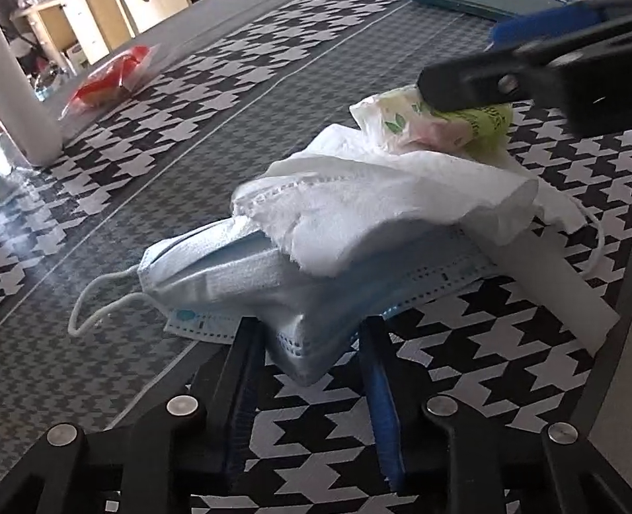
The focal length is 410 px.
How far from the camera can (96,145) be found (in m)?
0.264

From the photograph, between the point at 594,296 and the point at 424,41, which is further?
the point at 424,41

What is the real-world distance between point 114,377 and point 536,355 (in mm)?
159

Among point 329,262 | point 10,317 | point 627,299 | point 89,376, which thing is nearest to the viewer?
point 329,262

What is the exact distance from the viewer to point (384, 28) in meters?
0.287

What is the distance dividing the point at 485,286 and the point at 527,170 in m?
0.067

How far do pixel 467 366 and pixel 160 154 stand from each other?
20.8 centimetres

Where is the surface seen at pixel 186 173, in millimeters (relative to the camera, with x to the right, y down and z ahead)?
(-73, -46, 217)

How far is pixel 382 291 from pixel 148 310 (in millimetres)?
105

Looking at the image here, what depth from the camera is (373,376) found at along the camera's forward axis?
0.095 meters

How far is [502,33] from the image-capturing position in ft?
0.558

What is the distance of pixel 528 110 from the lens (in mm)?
197

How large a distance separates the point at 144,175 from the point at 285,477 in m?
0.185

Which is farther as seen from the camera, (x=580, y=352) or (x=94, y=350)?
(x=94, y=350)

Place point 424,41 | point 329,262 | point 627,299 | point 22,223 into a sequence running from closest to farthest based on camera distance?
point 329,262
point 627,299
point 22,223
point 424,41

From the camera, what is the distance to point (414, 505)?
4.04 inches

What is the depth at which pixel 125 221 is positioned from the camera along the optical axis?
202 mm

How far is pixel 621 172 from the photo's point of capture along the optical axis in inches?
6.23

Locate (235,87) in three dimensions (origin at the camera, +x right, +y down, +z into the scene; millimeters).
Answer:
(-57, -119, 267)

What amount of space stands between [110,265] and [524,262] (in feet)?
0.609

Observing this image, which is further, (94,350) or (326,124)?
(326,124)

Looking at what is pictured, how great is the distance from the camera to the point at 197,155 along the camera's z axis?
0.224 metres

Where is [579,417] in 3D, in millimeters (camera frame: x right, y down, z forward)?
(85, 54, 105)
